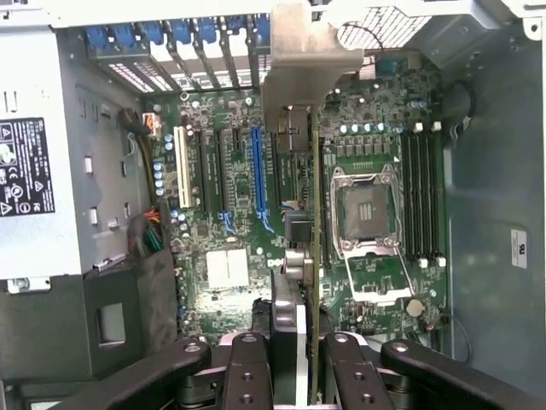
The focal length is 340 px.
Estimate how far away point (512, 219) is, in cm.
27.2
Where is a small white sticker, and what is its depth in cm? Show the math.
Position in the image: (519, 248)
Opposite edges: (518, 229), (518, 266)
Size in the image = 266 − 229 = 37 px
Real size ≈ 3.0 cm
Depth = focal length × real size ÷ size in the image = 340 × 3.0 ÷ 37 = 27.6 cm
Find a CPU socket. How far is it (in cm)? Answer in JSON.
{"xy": [365, 213], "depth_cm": 37.4}
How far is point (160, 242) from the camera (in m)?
0.349
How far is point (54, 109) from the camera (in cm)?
22.2
